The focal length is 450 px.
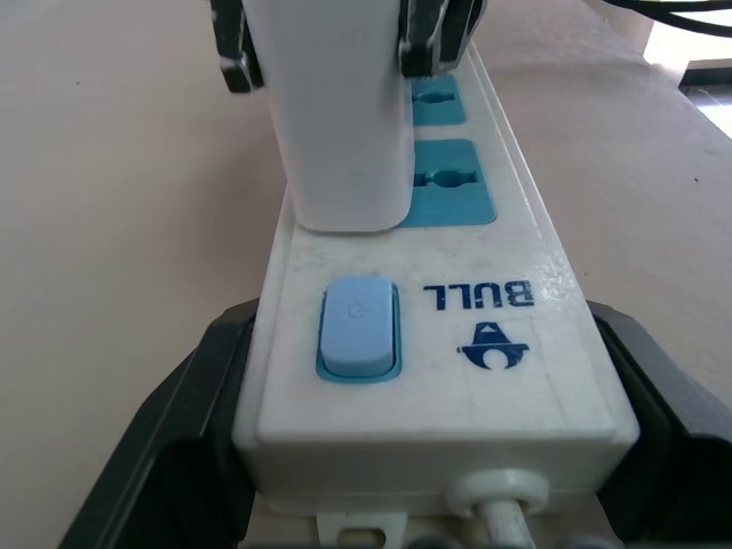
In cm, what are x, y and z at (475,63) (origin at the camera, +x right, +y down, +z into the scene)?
(3.5, -6.8, 14.3)

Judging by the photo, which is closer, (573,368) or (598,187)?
(573,368)

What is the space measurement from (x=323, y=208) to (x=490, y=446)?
5.0cm

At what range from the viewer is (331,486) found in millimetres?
70

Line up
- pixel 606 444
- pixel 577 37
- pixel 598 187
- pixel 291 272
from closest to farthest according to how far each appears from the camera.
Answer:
pixel 606 444 < pixel 291 272 < pixel 598 187 < pixel 577 37

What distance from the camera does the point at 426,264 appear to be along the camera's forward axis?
0.267 ft

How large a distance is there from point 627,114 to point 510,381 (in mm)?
160

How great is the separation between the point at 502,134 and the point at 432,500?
86 millimetres

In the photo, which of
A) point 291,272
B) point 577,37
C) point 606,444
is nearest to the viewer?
point 606,444

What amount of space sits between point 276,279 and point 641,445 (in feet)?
0.205

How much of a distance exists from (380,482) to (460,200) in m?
0.056

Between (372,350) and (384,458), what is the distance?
15 millimetres

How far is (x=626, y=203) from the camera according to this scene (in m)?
0.140

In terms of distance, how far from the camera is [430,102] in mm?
124

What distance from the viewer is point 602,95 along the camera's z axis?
0.189m

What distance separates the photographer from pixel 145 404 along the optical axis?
2.58 inches

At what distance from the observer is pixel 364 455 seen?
63 mm

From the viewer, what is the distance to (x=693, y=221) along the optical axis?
0.132 metres

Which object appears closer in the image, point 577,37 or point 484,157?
point 484,157

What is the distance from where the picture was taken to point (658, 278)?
0.118 metres

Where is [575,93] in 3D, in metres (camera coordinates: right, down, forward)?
(0.090, -0.079, 0.192)

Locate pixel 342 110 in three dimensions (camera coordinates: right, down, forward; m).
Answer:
(-0.004, -0.026, 0.070)
